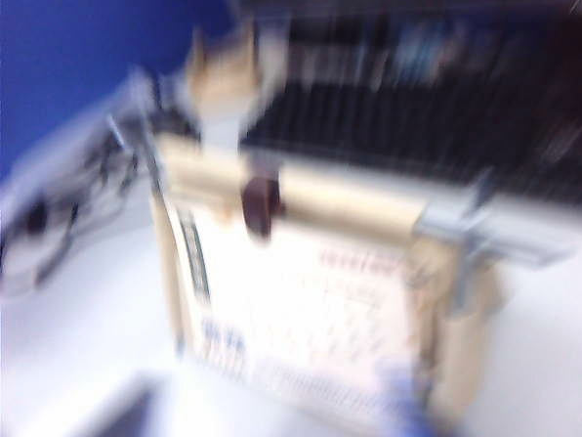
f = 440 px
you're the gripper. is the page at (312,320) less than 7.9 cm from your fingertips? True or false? false
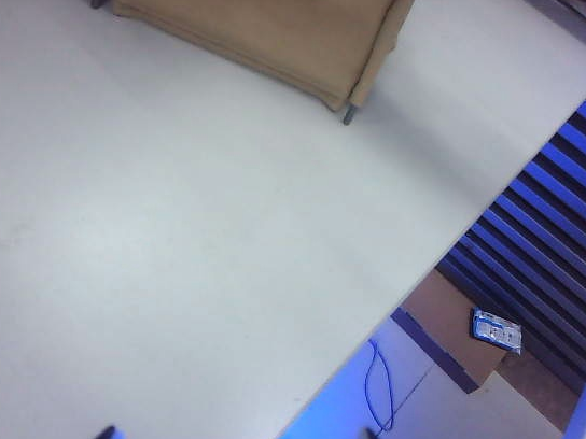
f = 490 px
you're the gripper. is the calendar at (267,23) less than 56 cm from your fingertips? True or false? true
